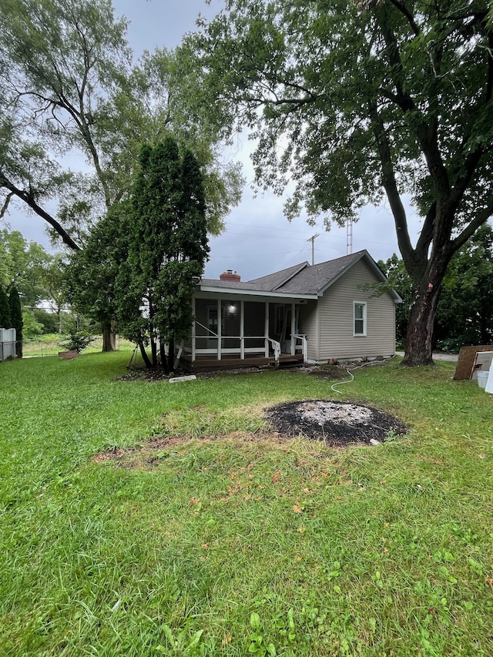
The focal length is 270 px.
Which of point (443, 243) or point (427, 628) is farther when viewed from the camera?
point (443, 243)

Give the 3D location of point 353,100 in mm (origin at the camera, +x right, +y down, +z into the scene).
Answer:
(2779, -5939, 7027)

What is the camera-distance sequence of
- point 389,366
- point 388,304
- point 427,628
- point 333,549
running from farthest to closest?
point 388,304 > point 389,366 > point 333,549 > point 427,628

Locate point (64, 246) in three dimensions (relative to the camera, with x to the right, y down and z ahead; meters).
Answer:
(-10.28, -4.61, 15.22)

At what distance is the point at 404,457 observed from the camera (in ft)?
10.1

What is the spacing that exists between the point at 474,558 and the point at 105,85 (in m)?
18.3

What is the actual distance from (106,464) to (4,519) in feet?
3.04

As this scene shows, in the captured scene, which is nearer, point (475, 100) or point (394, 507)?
point (394, 507)

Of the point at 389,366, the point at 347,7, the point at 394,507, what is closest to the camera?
the point at 394,507

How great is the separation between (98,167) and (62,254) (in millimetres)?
12032

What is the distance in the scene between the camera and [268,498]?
2418 millimetres

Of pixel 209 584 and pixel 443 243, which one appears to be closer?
pixel 209 584

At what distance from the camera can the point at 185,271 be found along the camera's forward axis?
735cm

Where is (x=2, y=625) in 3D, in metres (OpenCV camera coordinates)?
(-1.25, 1.52, 1.38)

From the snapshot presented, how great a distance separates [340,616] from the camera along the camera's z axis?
4.67 ft

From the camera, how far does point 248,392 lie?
6.23 meters

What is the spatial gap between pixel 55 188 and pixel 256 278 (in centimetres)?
1160

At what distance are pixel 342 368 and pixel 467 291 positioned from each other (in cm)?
878

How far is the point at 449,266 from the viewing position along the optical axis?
966 centimetres

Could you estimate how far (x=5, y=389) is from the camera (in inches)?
260

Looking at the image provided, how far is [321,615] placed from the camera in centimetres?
143

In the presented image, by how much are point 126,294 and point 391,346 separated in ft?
38.2

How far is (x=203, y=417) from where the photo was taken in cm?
443
